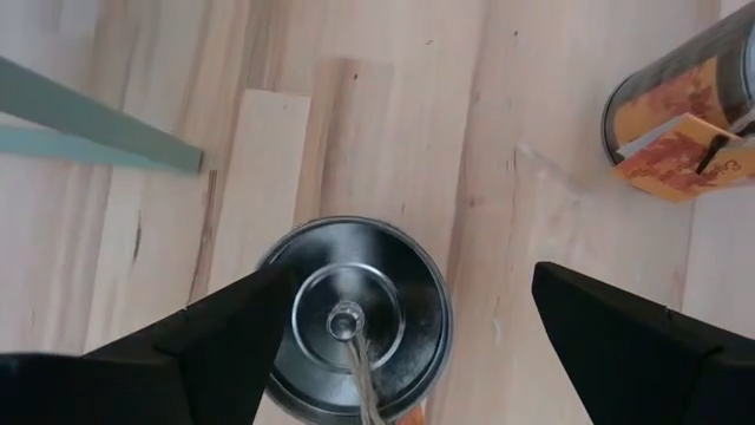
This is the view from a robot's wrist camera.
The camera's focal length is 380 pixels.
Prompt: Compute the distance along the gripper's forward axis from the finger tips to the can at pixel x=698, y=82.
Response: 2.6 in

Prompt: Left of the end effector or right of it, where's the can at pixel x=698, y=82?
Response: Right

